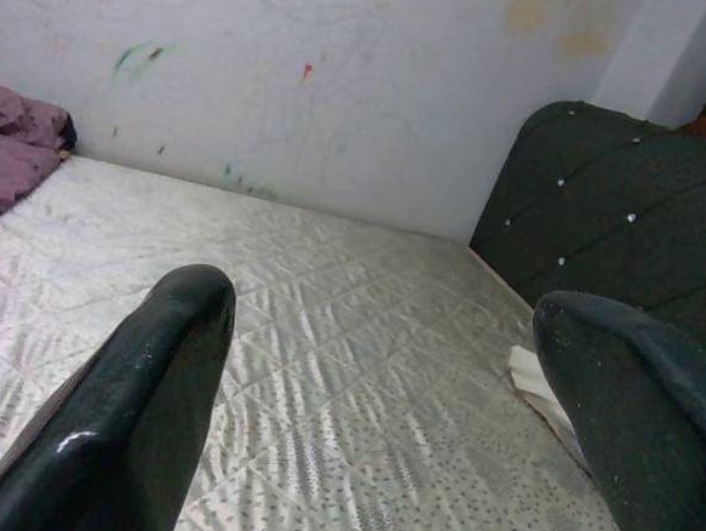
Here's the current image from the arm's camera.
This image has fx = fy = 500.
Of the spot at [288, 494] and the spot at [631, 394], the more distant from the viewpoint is the spot at [288, 494].
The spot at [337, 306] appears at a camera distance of 104.4cm.
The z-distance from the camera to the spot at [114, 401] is 6.1cm.
